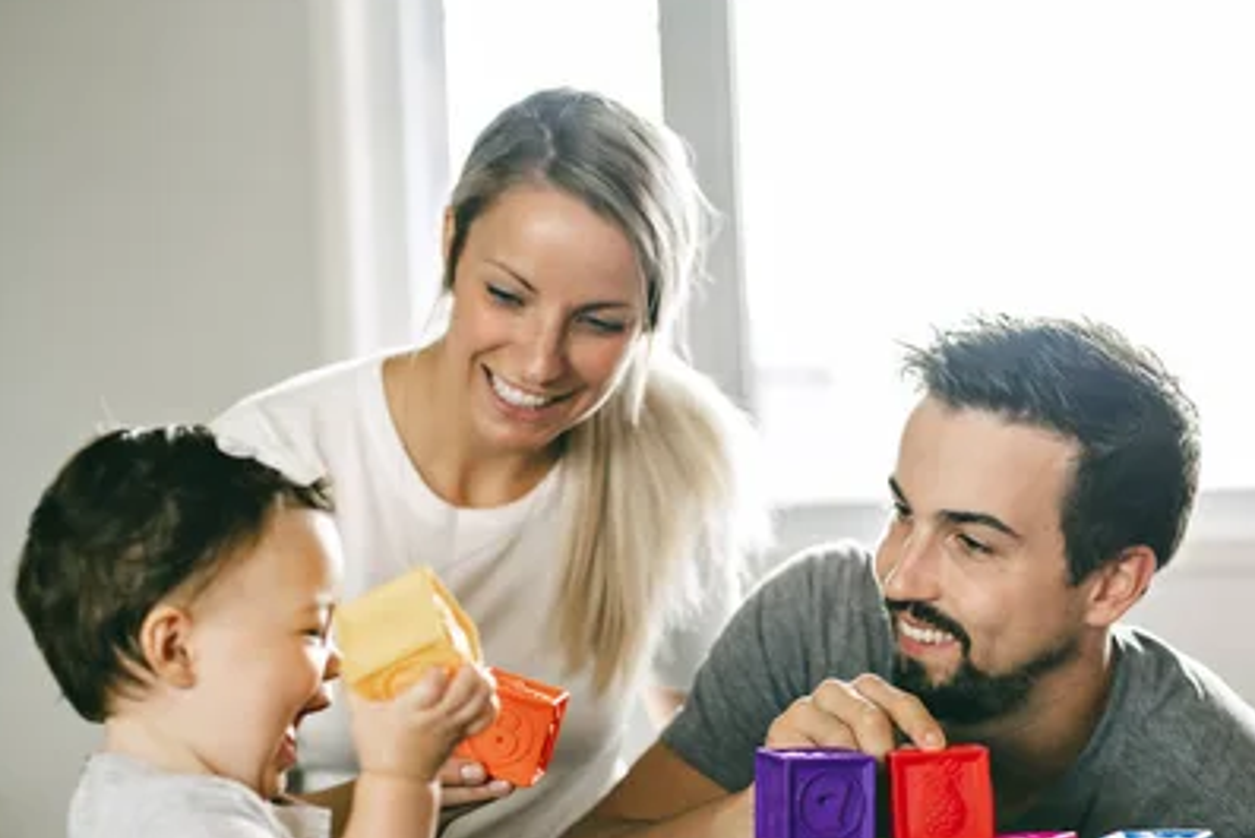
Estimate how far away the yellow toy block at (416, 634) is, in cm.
129.8
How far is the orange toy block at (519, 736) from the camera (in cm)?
147.3
